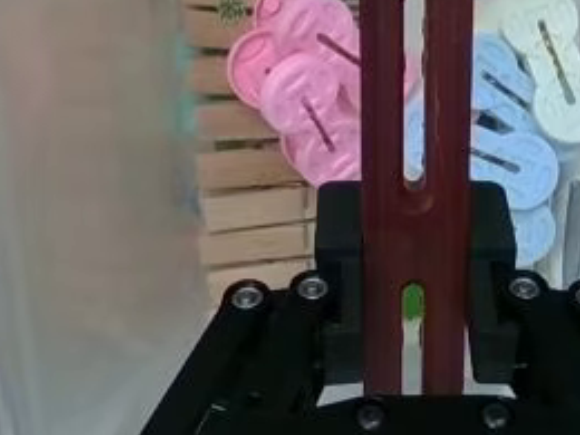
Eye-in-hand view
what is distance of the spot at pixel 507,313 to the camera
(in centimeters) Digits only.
15.4
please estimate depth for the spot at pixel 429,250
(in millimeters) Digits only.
158
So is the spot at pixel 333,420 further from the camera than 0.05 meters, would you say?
yes
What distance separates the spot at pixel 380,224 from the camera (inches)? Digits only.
6.2
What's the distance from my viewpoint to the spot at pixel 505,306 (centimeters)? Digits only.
15.5
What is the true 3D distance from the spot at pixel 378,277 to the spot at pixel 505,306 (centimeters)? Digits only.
2.3
